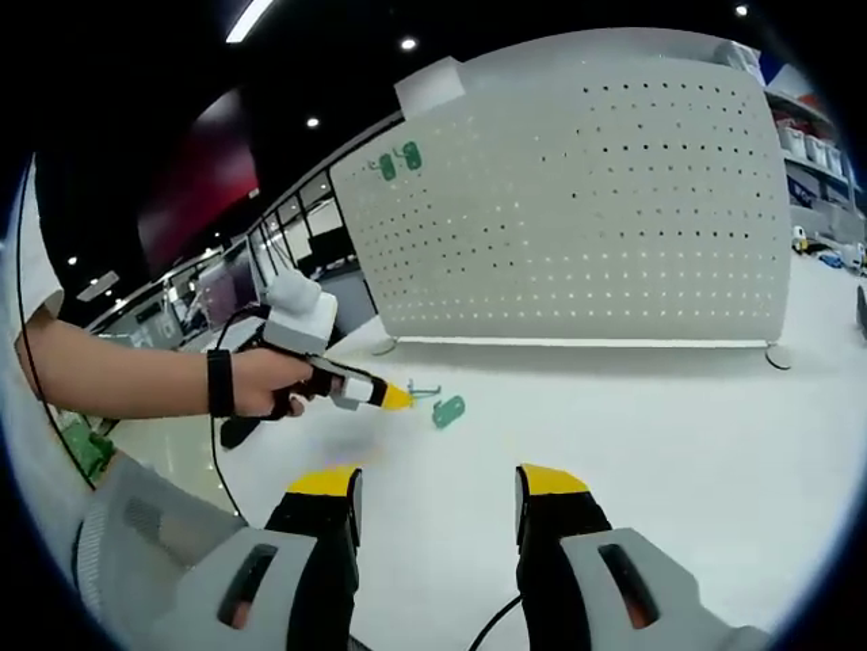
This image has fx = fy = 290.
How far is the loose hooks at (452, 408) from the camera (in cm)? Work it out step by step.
True size ≈ 4.3 cm
Edges: (432, 419), (465, 402)
Apparent size = √((465 − 432)² + (419 − 402)²) = 37 px
Distance = focal length × true size ÷ apparent size = 290 × 4.3 ÷ 37 = 33.7 cm
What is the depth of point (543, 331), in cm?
39.9
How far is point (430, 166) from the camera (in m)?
0.36
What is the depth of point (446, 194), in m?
0.37
